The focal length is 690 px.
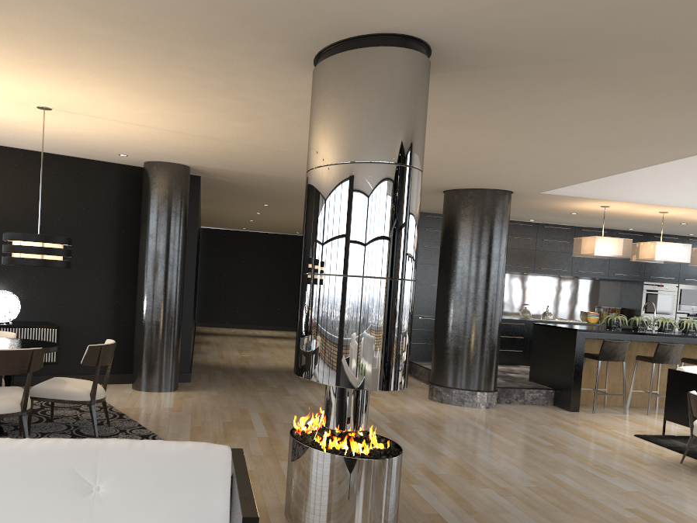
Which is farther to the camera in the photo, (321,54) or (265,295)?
(265,295)

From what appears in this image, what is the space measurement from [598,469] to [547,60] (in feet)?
11.9

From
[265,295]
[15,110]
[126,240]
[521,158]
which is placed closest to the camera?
[15,110]

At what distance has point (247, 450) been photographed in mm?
5612

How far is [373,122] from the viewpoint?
11.8 ft

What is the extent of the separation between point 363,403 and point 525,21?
2143mm

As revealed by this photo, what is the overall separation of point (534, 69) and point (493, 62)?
10.3 inches

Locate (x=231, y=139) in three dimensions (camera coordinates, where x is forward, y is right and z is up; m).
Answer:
(6.58, -1.11, 1.15)

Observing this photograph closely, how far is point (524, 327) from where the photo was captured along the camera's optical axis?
11.9 metres

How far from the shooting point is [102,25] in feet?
12.4

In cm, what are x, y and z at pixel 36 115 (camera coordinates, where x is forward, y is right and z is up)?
(608, -274, 128)

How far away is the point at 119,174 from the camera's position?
8.50m

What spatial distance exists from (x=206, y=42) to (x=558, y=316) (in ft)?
33.9

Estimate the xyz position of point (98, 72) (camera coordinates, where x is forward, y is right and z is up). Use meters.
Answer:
(4.65, -1.66, 1.25)

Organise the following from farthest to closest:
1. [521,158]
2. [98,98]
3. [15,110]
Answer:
[521,158]
[15,110]
[98,98]

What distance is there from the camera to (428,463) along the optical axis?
5.59m

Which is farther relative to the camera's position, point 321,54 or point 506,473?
point 506,473

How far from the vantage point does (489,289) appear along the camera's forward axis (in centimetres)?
856

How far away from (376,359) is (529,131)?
9.18 feet

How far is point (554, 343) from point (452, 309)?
5.39ft

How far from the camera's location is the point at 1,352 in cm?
488

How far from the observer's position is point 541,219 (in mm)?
11535

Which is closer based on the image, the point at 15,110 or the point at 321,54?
the point at 321,54
